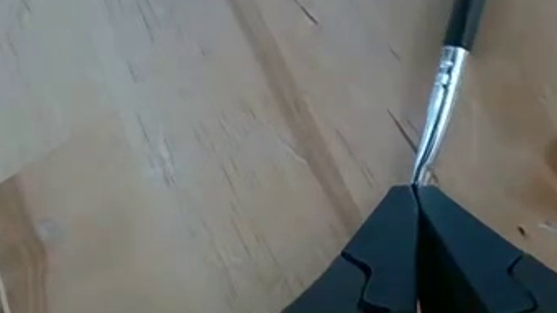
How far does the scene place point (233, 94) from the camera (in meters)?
0.127

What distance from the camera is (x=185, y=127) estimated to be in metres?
0.130

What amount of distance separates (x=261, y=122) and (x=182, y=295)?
0.041m

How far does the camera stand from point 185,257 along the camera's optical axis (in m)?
0.125

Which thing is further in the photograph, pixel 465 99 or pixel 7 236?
pixel 7 236

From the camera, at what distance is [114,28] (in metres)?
0.141

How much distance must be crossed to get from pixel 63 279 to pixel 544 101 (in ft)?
0.377

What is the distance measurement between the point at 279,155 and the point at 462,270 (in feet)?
0.192

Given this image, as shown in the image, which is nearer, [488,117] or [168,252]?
[488,117]

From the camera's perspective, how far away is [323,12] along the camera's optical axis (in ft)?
0.398

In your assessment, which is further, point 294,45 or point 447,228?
point 294,45

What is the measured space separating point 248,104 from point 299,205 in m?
0.026

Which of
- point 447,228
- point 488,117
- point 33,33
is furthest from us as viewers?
point 33,33

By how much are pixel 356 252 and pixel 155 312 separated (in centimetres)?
6.6

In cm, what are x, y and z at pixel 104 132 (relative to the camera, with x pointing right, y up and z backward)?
(-4.1, 0.6, -13.8)

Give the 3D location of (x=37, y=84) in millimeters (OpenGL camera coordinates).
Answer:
(-61, 19, -147)

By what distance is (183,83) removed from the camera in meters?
0.132

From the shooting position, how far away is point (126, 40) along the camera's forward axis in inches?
5.49

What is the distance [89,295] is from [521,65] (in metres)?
0.109

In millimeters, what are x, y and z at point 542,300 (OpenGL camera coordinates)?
(31, -17, -59)

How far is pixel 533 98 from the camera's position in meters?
0.102

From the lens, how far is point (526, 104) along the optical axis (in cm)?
10.2

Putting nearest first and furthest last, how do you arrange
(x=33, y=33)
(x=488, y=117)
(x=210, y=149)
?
(x=488, y=117)
(x=210, y=149)
(x=33, y=33)
